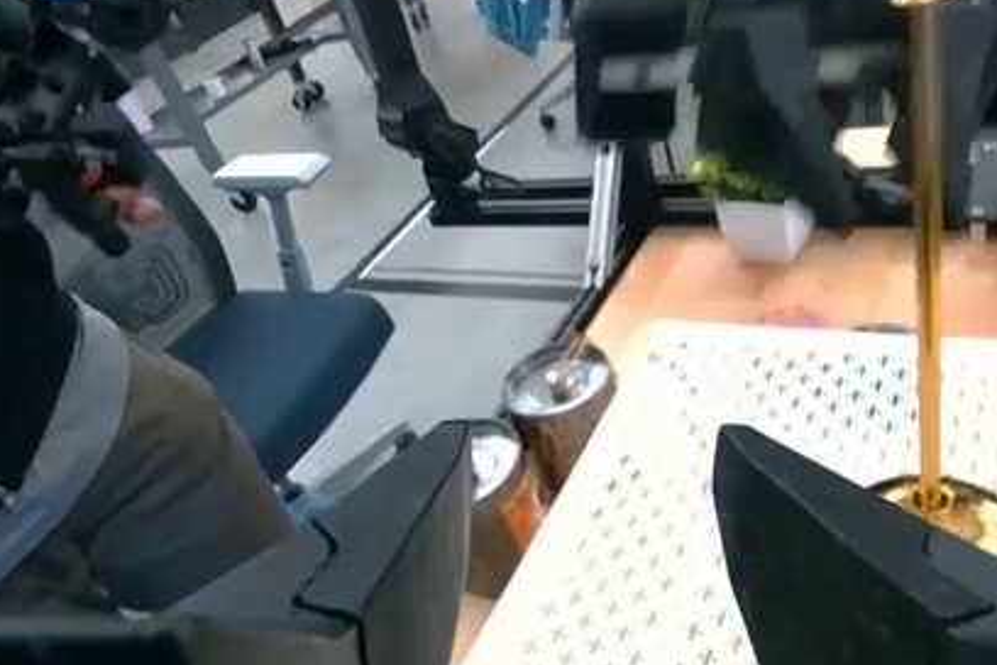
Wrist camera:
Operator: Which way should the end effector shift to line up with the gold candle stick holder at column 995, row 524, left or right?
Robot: Right, as far as I can tell.
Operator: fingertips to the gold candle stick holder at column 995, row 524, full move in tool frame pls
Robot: It's 14.7 cm right, 10.1 cm down and 13.0 cm forward in the gripper's frame.
